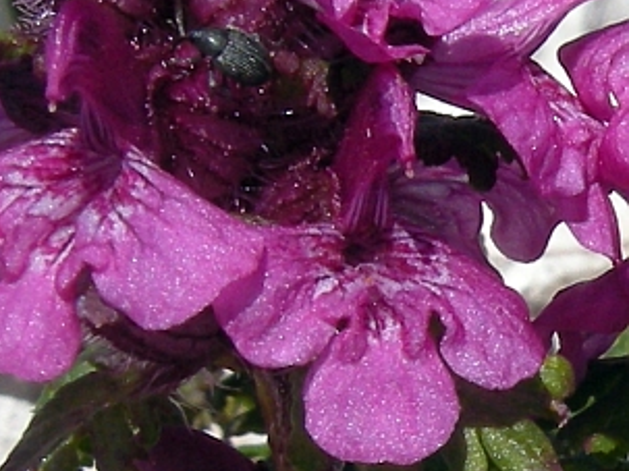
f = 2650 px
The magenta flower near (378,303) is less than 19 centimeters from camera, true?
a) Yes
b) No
a

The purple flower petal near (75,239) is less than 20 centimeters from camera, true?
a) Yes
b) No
a

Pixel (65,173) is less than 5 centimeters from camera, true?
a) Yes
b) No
b

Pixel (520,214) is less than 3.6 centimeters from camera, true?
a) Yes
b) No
b

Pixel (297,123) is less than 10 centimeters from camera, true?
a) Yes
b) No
a

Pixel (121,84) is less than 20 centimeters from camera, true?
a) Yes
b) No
a

